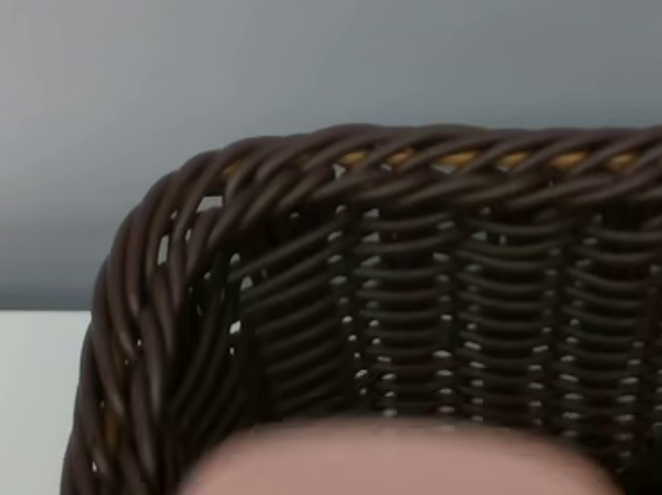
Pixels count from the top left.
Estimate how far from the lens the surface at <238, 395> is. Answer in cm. 20.6 centimetres
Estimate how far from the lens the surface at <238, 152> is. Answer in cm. 19.9 centimetres
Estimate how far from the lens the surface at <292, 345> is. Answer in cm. 21.7 centimetres
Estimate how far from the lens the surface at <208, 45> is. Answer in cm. 24.3 centimetres
